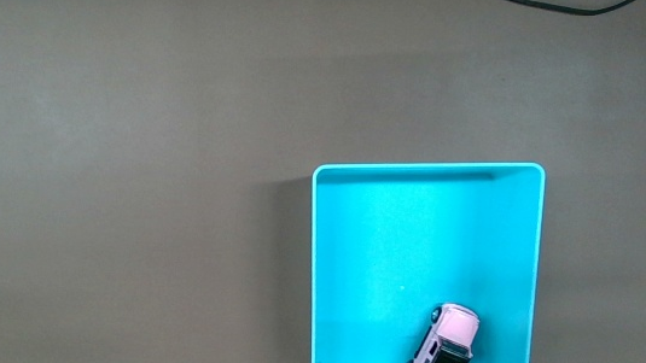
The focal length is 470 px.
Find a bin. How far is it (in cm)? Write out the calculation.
Pixel: (424, 217)
Opposite edges: (312, 303), (534, 305)
Size in pixels = sqrt((534 - 312)^2 + (305 - 303)^2) = 222 px
Physical size: about 26.2 cm
Depth = focal length * physical size / size in pixels = 470 * 26.2 / 222 = 55.5 cm
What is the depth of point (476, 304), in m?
0.619
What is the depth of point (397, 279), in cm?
62.1
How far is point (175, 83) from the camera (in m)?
0.602
